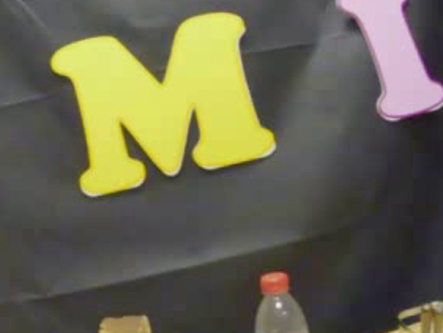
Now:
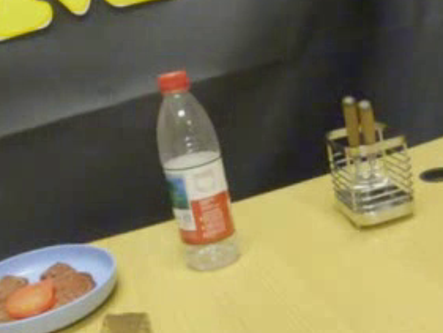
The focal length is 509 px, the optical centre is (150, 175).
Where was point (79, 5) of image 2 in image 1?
[171, 166]
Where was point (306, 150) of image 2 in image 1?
[374, 301]
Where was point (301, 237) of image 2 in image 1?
out of view
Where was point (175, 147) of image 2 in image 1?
out of view
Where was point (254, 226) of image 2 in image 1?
out of view
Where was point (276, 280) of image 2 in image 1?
out of view
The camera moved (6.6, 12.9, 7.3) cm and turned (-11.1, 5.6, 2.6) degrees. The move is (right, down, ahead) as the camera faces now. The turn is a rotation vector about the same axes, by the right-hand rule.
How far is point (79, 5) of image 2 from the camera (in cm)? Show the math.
Same point in image 1: (171, 166)
Lens distortion: too large to triangulate
Estimated depth ≈ 80.0 cm
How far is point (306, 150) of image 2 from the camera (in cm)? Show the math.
Same point in image 1: (374, 301)
Lens distortion: too large to triangulate
Estimated depth ≈ 89.7 cm
